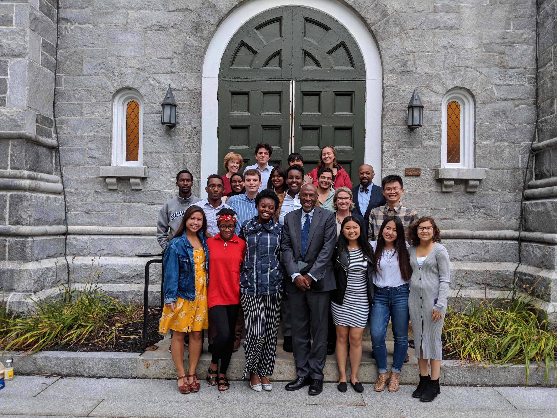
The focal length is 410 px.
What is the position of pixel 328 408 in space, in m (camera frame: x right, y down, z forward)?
(0.45, 1.79, 3.69)

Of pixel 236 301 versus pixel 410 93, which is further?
pixel 410 93

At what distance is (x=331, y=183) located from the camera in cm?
480

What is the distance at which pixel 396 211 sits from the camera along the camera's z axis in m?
4.62

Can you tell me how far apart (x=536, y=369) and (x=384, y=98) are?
13.4 ft

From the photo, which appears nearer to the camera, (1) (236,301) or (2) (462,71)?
(1) (236,301)

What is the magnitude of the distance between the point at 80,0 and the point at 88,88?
55.5 inches

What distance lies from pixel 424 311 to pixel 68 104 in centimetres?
590

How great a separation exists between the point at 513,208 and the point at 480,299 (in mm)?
1514

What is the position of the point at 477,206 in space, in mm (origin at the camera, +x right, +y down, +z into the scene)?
(3030, -30, 6250)

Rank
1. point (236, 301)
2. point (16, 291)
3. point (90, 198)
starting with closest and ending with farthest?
1. point (236, 301)
2. point (16, 291)
3. point (90, 198)

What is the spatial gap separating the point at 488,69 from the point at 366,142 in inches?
83.3

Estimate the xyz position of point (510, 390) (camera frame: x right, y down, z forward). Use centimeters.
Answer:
(236, 184, 420)

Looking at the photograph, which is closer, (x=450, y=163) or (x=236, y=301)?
(x=236, y=301)

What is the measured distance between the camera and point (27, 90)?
574 centimetres

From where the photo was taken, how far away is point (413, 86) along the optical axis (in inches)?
249

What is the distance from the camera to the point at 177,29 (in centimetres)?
643

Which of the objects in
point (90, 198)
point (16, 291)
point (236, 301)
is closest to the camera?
point (236, 301)

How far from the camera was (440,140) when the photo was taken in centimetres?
632

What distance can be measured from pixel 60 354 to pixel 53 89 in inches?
159

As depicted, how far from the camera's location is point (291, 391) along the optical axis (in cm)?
405

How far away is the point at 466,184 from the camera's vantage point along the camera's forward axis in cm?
624

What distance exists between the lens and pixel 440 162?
6.34 meters
